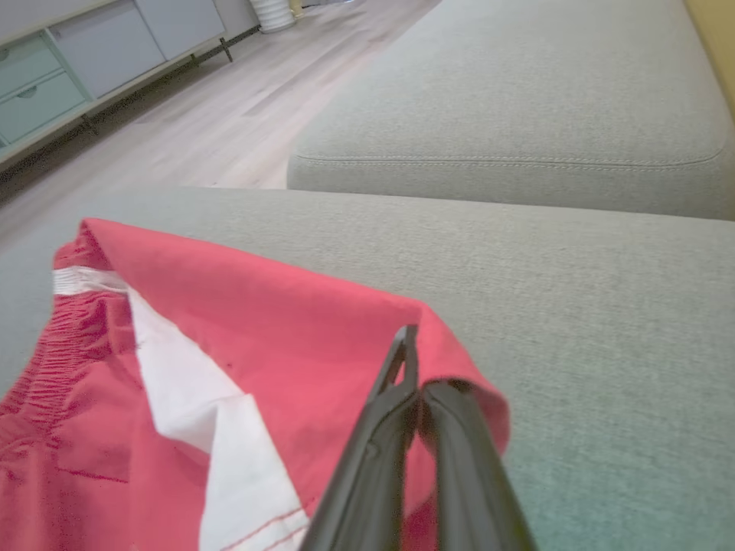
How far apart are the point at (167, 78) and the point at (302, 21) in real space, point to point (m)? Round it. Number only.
1.2
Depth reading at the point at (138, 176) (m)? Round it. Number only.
1.6
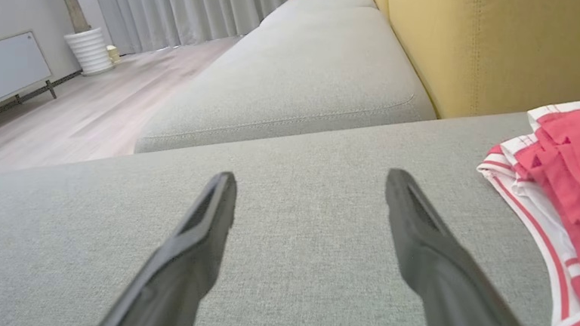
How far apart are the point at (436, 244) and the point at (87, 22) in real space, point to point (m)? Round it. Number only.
4.2
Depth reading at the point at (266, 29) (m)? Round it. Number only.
1.3
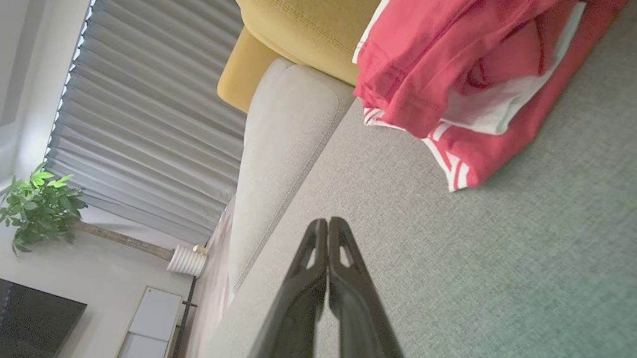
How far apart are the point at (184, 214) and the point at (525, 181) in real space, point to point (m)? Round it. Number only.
4.4
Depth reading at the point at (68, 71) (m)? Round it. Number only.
3.4
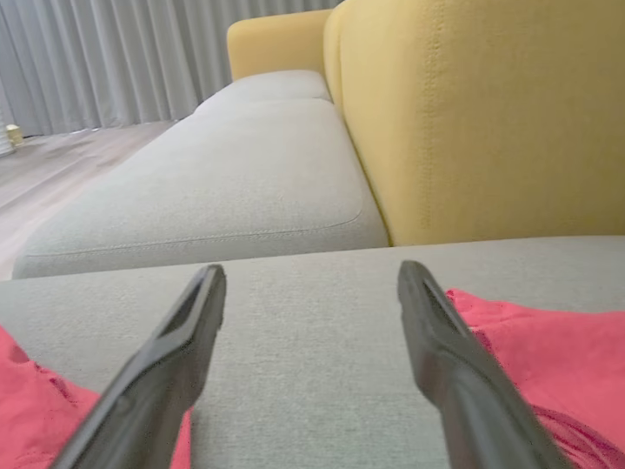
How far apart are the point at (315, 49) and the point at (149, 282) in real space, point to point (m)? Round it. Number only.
2.5
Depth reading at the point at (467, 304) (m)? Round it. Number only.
0.3
